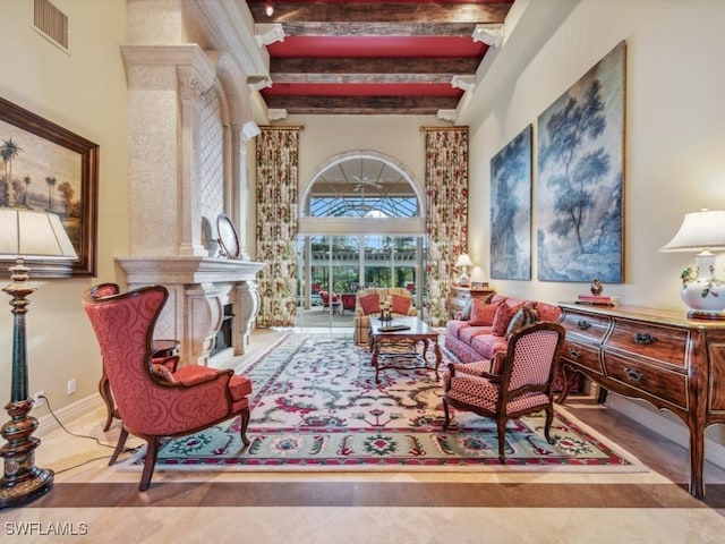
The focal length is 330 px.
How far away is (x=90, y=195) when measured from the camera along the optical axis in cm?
324

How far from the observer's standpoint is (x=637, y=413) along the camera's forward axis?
9.84 feet

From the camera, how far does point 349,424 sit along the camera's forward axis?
9.70ft

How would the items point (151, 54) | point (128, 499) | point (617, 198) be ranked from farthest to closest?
point (151, 54)
point (617, 198)
point (128, 499)

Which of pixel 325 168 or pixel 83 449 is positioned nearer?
pixel 83 449

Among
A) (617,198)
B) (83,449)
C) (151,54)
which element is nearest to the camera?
(83,449)

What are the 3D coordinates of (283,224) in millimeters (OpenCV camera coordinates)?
(-1828, -1092, 7742)

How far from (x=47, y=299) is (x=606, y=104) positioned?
5.49m

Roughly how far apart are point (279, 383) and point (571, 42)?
17.4ft

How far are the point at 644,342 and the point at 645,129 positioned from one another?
191 centimetres

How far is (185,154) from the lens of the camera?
3.89 m

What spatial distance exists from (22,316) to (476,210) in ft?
23.8

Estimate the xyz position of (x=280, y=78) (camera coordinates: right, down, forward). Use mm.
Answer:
(-1544, -3632, 6270)

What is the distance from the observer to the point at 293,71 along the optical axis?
20.0 feet

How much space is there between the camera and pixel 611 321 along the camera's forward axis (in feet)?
8.64

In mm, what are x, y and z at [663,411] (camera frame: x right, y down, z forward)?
(2495, 1160, 2766)

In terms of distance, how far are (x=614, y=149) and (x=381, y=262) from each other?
17.3ft

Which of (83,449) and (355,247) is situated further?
(355,247)

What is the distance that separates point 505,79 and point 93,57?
18.9 feet

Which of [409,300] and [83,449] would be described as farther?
[409,300]

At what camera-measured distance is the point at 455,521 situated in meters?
1.83

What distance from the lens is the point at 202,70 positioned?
13.0 ft

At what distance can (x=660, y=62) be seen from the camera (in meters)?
2.74
